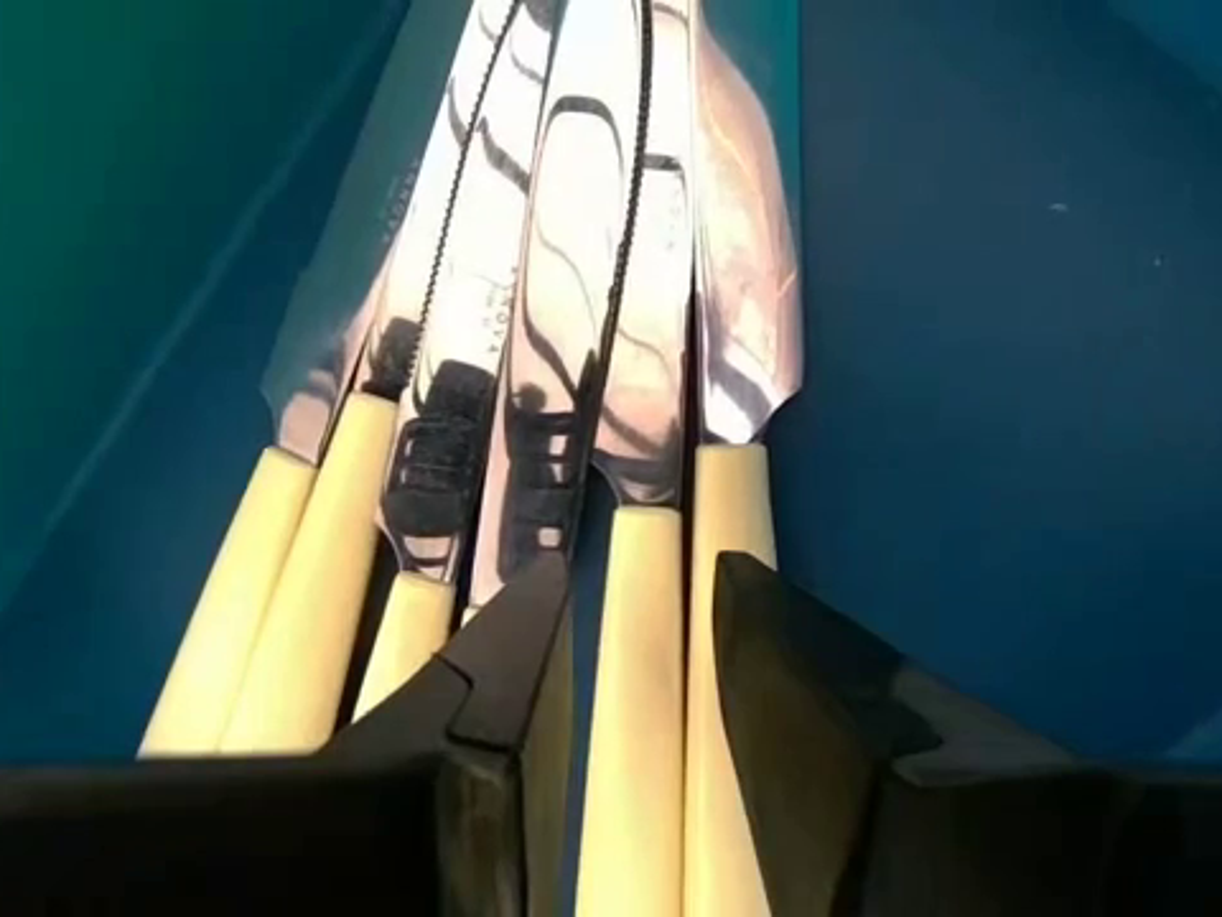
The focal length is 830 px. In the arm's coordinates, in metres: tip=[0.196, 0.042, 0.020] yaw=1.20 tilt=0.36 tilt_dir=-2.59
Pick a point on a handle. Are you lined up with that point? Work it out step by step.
Handle: at (637, 727)
Where the gripper would land: (672, 569)
Offset right in the picture: about -0.003 m
Offset up in the picture: about -0.023 m
Picture right, in the arm's axes = (cos(yaw), sin(yaw)) = (cos(1.20), sin(1.20)) = (0.362, 0.932)
Picture up, in the arm's axes = (-sin(yaw), cos(yaw)) = (-0.932, 0.362)
Move = offset right * picture right + offset up * picture up = -0.003 * (0.362, 0.932) + (-0.023) * (-0.932, 0.362) = (0.020, -0.011) m
Target = tip + move = (0.196, 0.042) + (0.020, -0.011) = (0.216, 0.031) m
Length of the move = sqrt(0.020^2 + (-0.011)^2) = 0.023 m
Lined up (within 0.02 m)? 0.023 >= 0.02, so no
